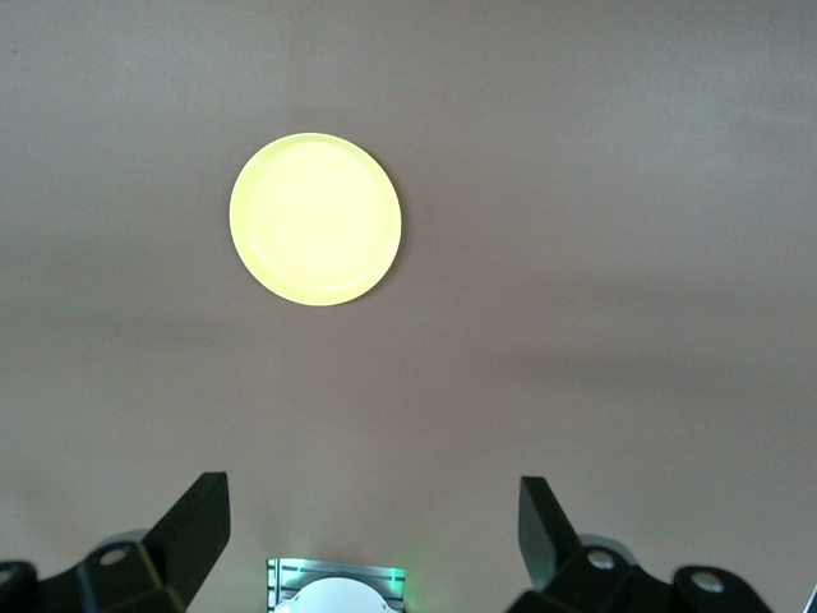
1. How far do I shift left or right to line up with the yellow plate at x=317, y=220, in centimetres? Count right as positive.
-9.0
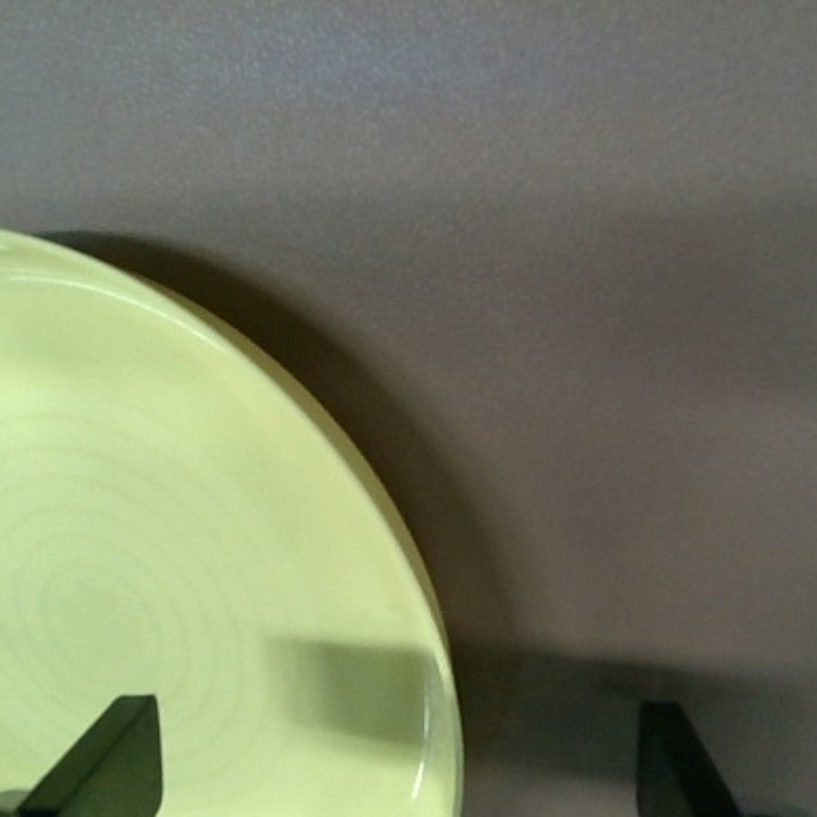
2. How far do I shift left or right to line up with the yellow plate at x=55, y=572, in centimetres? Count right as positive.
-7.8
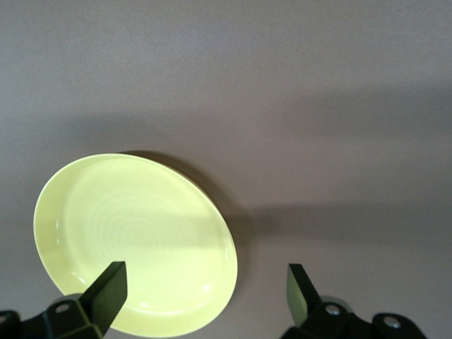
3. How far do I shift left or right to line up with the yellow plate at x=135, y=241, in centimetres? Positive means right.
-7.3
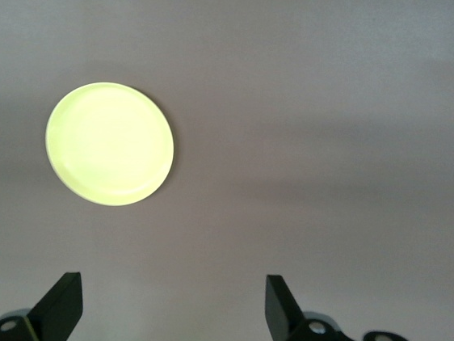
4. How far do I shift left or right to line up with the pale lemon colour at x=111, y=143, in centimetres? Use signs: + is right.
-11.6
